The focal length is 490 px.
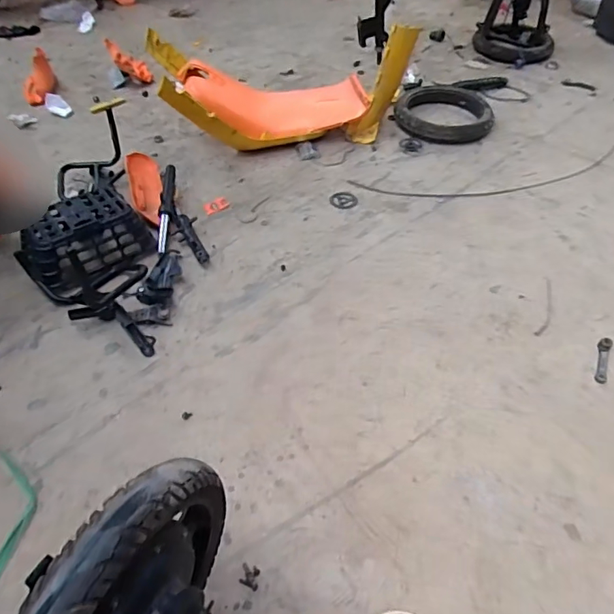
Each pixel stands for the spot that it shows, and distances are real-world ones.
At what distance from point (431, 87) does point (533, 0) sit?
81.6 centimetres

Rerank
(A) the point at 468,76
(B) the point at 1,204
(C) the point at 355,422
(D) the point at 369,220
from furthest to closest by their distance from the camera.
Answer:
(A) the point at 468,76 > (B) the point at 1,204 > (D) the point at 369,220 > (C) the point at 355,422

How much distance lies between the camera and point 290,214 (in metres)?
1.492

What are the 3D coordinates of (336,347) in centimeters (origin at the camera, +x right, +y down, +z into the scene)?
(6.8, 9.5, 114.0)

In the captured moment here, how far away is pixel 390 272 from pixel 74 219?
0.853m

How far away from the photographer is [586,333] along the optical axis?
116.9 cm

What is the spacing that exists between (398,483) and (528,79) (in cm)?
184.9

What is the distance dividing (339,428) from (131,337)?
52.4 centimetres

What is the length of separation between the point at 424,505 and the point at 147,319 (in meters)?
0.739

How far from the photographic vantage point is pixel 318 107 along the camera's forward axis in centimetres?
180.2

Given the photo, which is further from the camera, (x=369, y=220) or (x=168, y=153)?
(x=168, y=153)

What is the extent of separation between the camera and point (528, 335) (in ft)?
3.816

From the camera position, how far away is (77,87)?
2.124 meters

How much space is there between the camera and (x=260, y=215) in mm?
1493

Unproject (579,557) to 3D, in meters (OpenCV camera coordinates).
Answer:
(0.475, 0.437, 0.850)

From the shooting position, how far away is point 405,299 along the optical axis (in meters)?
1.238

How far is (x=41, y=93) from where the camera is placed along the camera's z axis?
193.8cm

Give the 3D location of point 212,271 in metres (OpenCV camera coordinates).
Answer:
(-0.256, -0.096, 1.321)

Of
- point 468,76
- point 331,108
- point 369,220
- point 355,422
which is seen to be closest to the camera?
point 355,422

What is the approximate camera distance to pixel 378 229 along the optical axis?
1.398 m

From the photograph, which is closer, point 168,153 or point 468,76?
point 168,153

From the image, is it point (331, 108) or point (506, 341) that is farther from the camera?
point (331, 108)

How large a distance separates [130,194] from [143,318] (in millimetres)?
537
